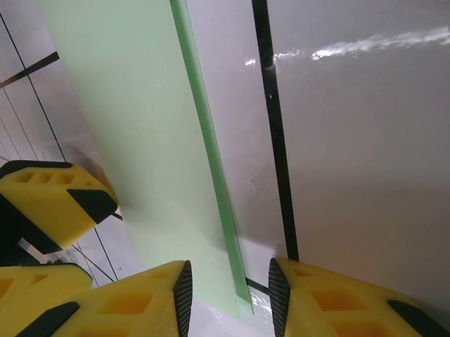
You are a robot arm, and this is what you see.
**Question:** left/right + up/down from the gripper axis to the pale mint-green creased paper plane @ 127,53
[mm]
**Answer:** 38 millimeters left, 66 millimeters up.

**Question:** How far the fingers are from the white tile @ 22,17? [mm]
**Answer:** About 178 millimeters.

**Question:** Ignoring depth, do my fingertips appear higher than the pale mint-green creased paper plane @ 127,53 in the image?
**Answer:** No.

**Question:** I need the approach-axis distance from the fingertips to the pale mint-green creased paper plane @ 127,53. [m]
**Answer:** About 0.041 meters.

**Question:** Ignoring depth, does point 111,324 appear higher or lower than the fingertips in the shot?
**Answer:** Lower.

